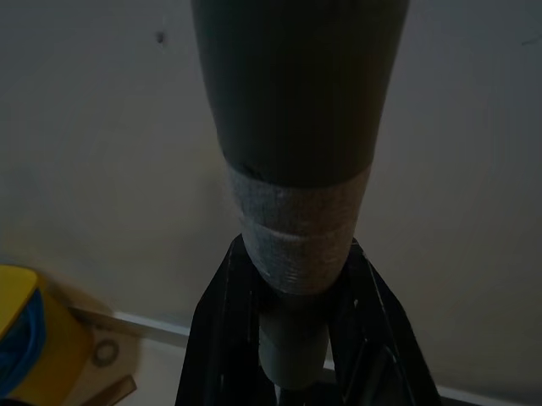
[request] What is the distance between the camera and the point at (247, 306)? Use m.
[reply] About 0.066 m.
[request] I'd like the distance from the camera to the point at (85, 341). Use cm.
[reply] About 84.2 cm.
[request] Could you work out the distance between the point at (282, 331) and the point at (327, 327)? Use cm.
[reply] About 1.2 cm.
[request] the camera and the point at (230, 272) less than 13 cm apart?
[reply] Yep.
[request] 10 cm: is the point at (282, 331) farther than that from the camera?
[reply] Nope.
